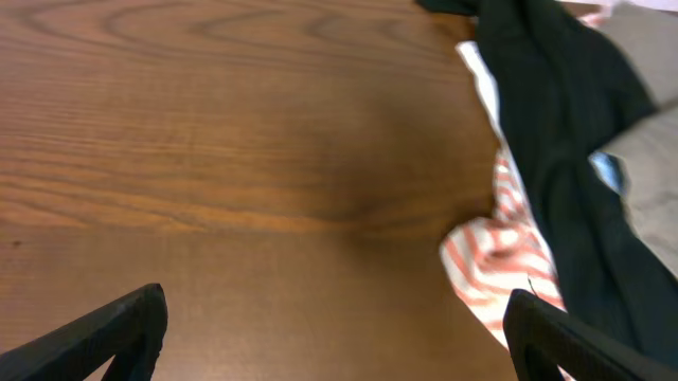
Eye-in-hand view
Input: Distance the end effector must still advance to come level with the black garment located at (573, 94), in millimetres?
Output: 292
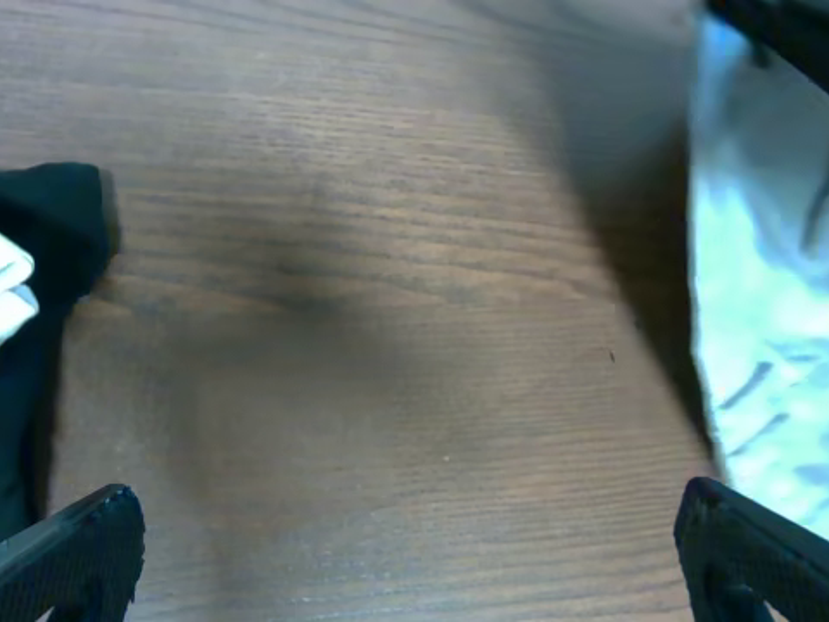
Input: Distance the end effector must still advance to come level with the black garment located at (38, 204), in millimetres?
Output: 168
